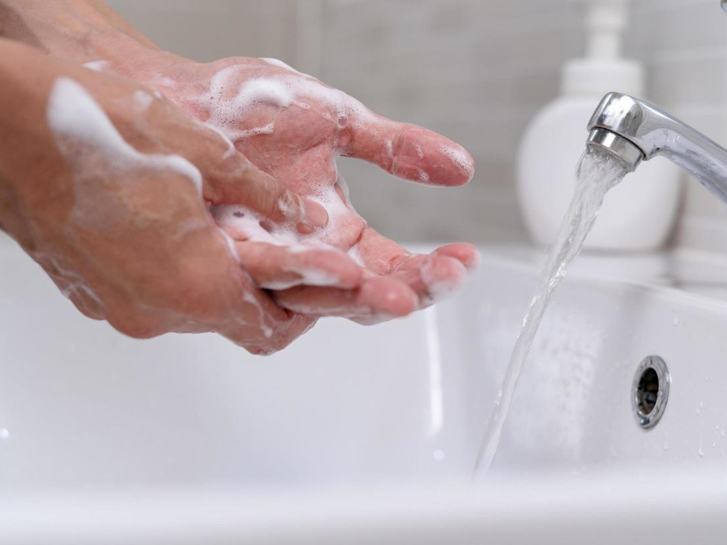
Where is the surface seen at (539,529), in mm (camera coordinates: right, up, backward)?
(49, -71, -259)

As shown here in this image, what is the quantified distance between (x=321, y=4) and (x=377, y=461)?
1140 millimetres

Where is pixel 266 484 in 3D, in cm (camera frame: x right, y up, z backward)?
(-7, -16, -73)

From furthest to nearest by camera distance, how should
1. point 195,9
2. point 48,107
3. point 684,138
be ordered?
1. point 195,9
2. point 684,138
3. point 48,107

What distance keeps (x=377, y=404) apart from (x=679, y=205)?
0.33 m

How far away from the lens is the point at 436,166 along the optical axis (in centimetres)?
55

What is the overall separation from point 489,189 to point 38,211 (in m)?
0.81

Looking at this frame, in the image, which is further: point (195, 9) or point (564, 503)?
point (195, 9)

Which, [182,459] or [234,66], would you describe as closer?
[234,66]

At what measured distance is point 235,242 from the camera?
1.56 feet

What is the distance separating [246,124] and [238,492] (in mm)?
378

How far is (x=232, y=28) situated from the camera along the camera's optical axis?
5.50 feet

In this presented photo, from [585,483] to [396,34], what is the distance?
1.25 meters

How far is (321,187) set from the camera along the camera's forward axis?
60 cm

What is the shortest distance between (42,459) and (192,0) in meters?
1.11

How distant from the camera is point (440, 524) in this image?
0.26m

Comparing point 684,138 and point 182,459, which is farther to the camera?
point 182,459

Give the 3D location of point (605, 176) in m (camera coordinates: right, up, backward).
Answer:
(0.15, 0.06, -0.59)

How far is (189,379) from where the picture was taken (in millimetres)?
780

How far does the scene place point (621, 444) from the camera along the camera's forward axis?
612 millimetres

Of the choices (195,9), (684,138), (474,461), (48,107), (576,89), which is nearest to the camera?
(48,107)

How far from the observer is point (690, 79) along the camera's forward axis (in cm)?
83

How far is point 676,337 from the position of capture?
1.96 ft
